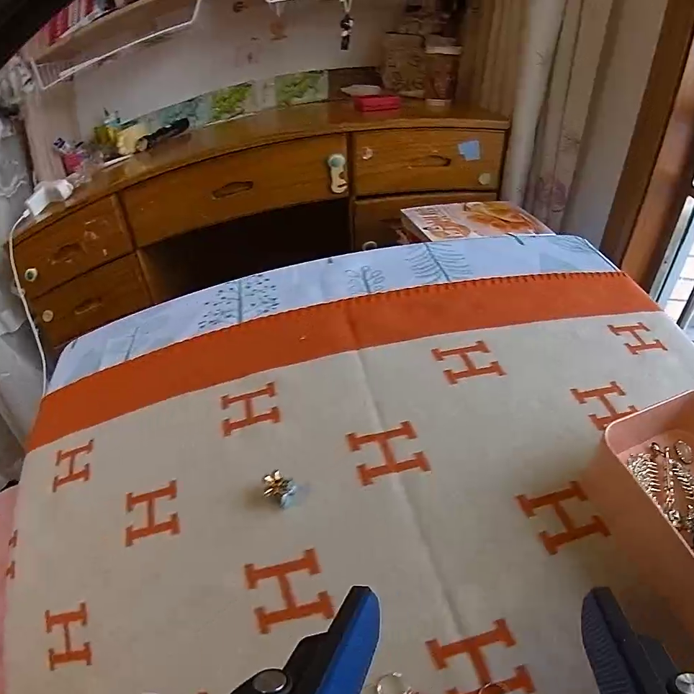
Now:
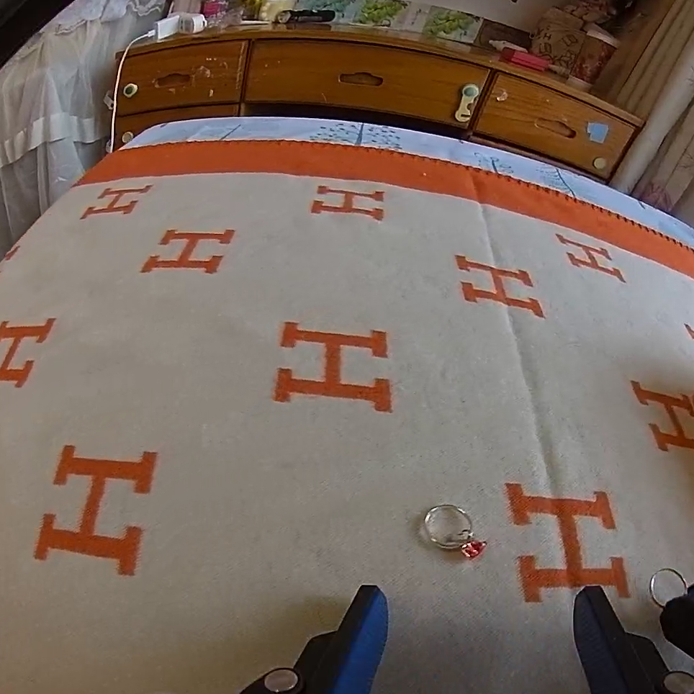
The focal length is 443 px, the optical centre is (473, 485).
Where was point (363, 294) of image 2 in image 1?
[288, 516]
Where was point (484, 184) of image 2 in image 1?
[357, 320]
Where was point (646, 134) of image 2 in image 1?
[516, 133]
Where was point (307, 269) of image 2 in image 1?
[240, 506]
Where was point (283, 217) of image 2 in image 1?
[205, 451]
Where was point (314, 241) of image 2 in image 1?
[237, 471]
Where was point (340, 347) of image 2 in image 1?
[287, 575]
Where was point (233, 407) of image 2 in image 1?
[238, 647]
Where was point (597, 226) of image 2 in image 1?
[472, 310]
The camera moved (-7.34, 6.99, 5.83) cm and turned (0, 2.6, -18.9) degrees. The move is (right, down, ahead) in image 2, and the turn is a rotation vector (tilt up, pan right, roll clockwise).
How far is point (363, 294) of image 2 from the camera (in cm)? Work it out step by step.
Match in image 1: (288, 516)
Lens distortion: too large to triangulate
Depth ≈ 19.2 cm
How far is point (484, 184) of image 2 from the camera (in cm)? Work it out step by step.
Match in image 1: (357, 320)
Lens distortion: too large to triangulate
Depth ≈ 29.8 cm
